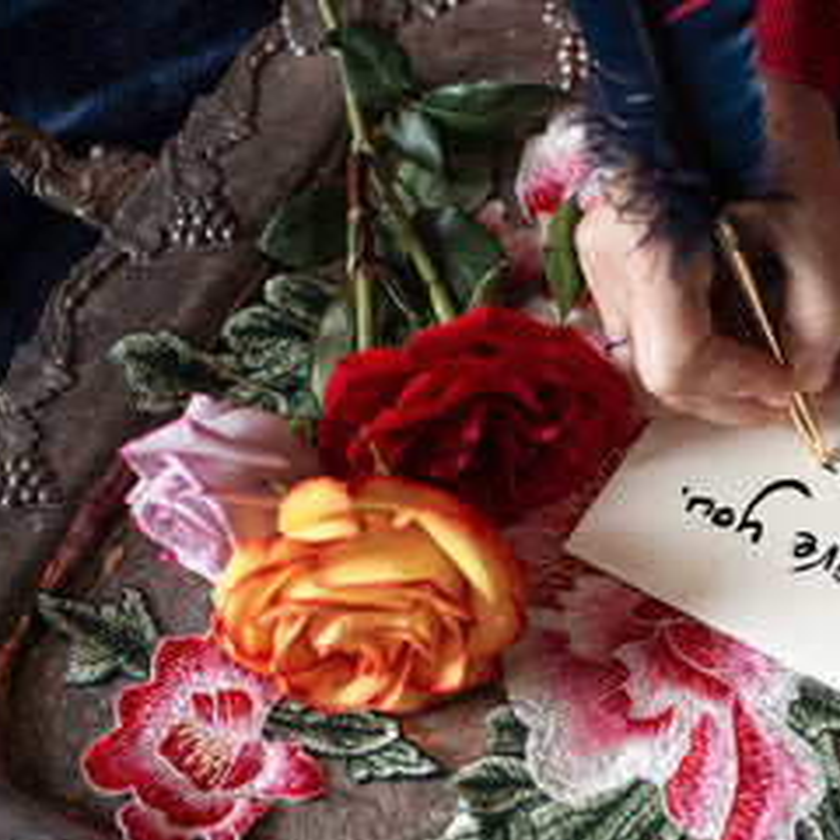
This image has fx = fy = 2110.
Query: Estimate how far from the lens the white note card is.
Options: 0.567 m | 0.809 m | 0.397 m | 1.155 m
Result: 0.567 m
Query: Could you estimate how far the red rose located at (x=477, y=411) is from the camera?
Options: 0.370 m | 0.538 m
Result: 0.538 m
Query: Could you check if the surface at (x=271, y=638) is closer to the camera than 0.4 m?
Options: Yes | No
Result: No
Query: Give me the depth of the surface at (x=162, y=761).
Options: 0.265 m | 0.125 m | 1.196 m | 0.563 m
Result: 0.563 m
Query: Estimate how far the surface at (x=162, y=761) lies from the red rose located at (x=477, y=411) in the physical scene.
Options: 0.531 m | 0.129 m | 0.262 m
Result: 0.129 m
Query: How far into the scene is the surface at (x=659, y=666), counting from the camera?
Options: 0.335 m | 0.560 m
Result: 0.560 m
Query: Camera-to-surface at (x=358, y=43) range?
Options: 1.384 m | 2.031 m | 0.943 m | 0.643 m
Result: 0.643 m
